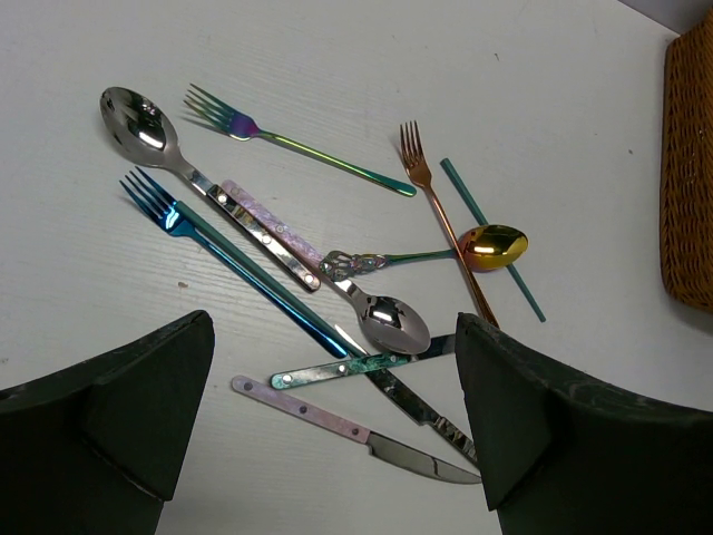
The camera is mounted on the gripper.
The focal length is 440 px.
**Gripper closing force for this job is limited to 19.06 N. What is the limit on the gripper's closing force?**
19.06 N

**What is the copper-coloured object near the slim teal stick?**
A fork

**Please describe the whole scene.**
An assortment of colourful cutlery lies loosely scattered and partly overlapping on a white surface. Two dark gripper fingers reach in from the bottom corners, and part of a brown woven object shows at the right edge.

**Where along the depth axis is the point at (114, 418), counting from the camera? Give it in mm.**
About 88 mm.

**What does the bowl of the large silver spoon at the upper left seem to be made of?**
Shiny metal

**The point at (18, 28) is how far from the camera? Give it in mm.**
About 320 mm.

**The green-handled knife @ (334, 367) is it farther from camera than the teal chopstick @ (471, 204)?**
No.

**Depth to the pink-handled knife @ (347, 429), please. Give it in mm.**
About 344 mm.

